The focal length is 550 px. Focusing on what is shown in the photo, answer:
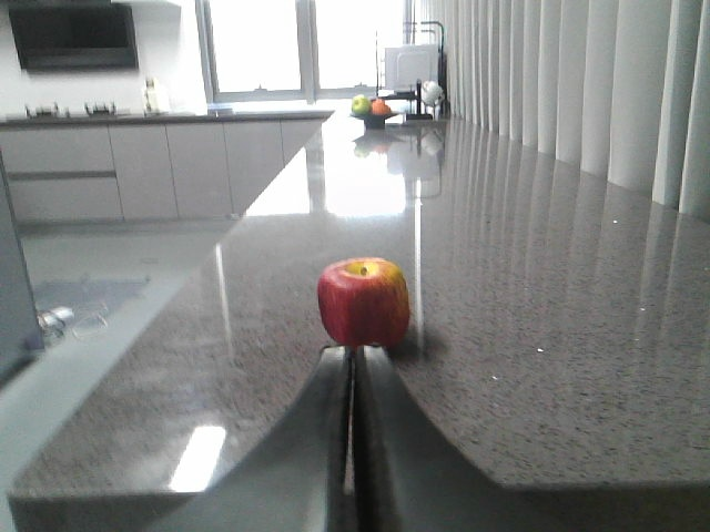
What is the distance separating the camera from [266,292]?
55.8 cm

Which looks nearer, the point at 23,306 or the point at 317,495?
the point at 317,495

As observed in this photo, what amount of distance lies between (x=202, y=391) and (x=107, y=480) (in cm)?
9.0

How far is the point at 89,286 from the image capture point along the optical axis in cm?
312.5

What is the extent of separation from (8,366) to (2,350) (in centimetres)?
7.4

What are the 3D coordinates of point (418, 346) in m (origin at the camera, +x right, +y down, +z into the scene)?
(0.051, 0.076, 0.430)

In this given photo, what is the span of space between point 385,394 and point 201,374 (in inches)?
13.09

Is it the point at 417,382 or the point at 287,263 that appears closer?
the point at 417,382

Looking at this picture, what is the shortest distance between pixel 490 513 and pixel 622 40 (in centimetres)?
103.3

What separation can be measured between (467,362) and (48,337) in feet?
8.493

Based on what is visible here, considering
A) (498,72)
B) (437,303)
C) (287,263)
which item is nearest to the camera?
(437,303)

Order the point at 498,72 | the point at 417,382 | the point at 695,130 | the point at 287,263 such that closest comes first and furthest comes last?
the point at 417,382, the point at 287,263, the point at 695,130, the point at 498,72

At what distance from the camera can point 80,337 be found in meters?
2.497

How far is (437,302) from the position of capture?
51.6cm

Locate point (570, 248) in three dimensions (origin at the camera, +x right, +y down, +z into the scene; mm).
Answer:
(256, -1, 650)

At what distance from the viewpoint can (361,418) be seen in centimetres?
10.1

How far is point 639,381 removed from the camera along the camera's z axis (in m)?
0.369

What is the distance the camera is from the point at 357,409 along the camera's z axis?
0.343ft

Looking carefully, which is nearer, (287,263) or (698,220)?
(287,263)

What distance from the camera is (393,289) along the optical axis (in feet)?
1.316

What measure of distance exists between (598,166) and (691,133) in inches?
15.48

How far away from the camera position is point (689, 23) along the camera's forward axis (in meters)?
0.746

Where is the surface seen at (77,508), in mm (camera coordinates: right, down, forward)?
(-145, 135, 288)
